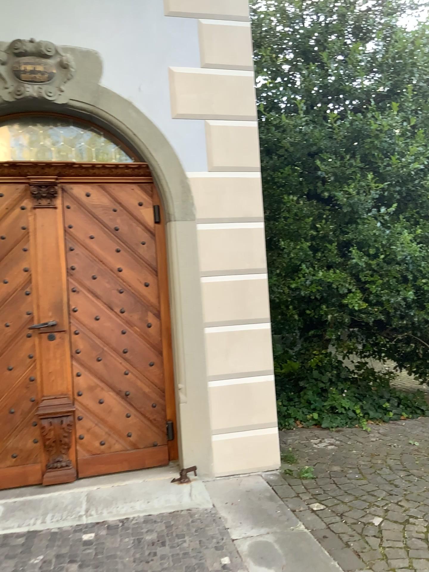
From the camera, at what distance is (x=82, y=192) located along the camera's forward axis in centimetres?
336

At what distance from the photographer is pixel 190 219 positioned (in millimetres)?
3363

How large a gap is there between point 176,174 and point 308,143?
4.38 ft

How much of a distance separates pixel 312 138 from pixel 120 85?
163cm

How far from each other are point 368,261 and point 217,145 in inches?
65.4

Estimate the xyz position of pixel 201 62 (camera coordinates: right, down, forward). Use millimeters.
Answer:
(-91, -1585, 3494)

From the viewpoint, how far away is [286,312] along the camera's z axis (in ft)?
15.1

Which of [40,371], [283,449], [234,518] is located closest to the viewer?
[234,518]

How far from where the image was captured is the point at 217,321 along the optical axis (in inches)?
134

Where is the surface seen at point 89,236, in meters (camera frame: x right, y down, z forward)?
(-0.88, -0.30, 3.38)

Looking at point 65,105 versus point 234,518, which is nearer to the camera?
point 234,518

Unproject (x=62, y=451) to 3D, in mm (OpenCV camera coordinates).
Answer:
(-1024, 1164, 3248)

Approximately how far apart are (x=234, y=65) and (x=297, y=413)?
3.17 metres

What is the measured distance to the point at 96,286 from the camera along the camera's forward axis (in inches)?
133

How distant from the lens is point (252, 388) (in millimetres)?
3418

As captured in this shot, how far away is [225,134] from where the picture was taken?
349 centimetres

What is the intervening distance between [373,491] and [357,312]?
68.1 inches

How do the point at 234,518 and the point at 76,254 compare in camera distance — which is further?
the point at 76,254

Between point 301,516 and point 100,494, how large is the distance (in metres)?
1.27

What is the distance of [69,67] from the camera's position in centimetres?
323

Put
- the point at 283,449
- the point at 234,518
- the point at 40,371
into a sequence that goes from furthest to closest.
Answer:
the point at 283,449 > the point at 40,371 > the point at 234,518

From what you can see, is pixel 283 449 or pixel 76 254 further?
pixel 283 449

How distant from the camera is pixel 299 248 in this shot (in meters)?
4.28
